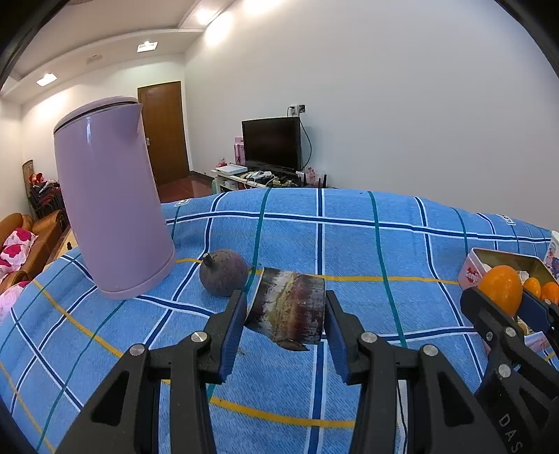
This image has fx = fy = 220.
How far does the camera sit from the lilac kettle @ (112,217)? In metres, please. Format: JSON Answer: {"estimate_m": 0.173}
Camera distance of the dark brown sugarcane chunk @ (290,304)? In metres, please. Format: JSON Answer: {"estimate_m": 0.095}
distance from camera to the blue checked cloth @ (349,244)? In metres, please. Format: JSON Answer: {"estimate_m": 0.258}
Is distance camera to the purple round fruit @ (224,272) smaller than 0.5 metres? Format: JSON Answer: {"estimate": true}
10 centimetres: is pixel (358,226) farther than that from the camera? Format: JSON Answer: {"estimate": true}
